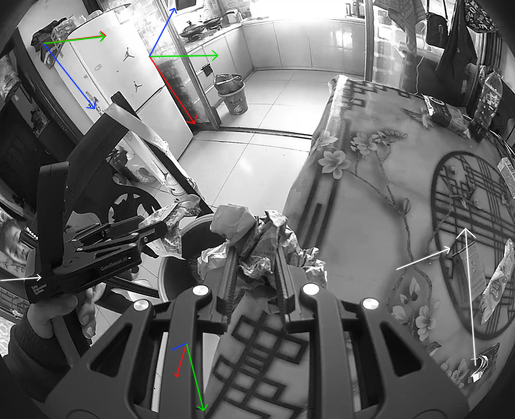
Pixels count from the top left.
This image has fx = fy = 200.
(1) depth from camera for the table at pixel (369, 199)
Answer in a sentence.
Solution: As far as I can tell, the table at pixel (369, 199) is 11.0 inches from the camera.
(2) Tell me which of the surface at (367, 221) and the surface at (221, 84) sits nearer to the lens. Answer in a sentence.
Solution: Between the surface at (367, 221) and the surface at (221, 84), the lens is nearest to the surface at (367, 221).
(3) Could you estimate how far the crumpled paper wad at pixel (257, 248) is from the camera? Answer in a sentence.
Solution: The crumpled paper wad at pixel (257, 248) is at a depth of 4.8 inches.
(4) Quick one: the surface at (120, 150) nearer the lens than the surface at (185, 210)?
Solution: No.
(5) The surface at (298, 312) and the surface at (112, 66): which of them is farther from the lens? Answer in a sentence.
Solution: Measured from the camera, the farther of the surface at (298, 312) and the surface at (112, 66) is the surface at (112, 66).
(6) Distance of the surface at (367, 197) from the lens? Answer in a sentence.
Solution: From the viewpoint of this photo, the surface at (367, 197) is 11.1 inches away.
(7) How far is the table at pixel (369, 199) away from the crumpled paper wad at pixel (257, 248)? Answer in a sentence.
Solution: The 3D distance between the table at pixel (369, 199) and the crumpled paper wad at pixel (257, 248) comes to 9.5 inches.
